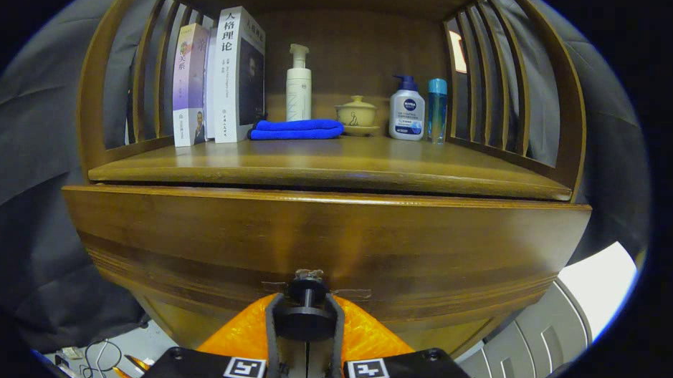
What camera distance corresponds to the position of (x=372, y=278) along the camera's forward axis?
0.463 feet

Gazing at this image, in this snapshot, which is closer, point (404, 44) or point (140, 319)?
point (404, 44)

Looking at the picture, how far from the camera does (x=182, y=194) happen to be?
0.407 ft

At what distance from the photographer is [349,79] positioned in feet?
1.45

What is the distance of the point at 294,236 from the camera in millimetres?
131

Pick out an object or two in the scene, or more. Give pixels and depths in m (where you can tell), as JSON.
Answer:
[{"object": "white pump bottle", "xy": [299, 85], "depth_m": 0.351}, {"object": "lidded tea bowl", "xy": [356, 114], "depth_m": 0.379}, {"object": "countertop", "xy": [334, 162]}, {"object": "slim blue bottle", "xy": [436, 109], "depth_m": 0.380}, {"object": "folded blue cloth", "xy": [296, 129], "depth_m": 0.322}, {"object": "white lotion bottle", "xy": [406, 110], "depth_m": 0.377}]

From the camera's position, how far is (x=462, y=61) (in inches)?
14.29

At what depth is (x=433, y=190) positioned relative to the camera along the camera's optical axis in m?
0.14

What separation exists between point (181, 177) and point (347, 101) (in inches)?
15.54

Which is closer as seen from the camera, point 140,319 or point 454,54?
point 454,54

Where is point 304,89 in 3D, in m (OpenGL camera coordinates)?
(-0.049, 0.191, -0.354)

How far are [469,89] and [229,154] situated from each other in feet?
1.40

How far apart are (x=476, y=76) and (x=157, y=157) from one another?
0.51 m

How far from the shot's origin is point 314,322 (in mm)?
104

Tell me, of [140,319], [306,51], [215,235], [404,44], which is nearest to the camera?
[215,235]

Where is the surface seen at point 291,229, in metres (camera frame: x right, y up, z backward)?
(-0.025, -0.026, -0.130)

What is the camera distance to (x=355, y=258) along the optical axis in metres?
0.14

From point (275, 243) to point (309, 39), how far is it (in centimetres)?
49.3
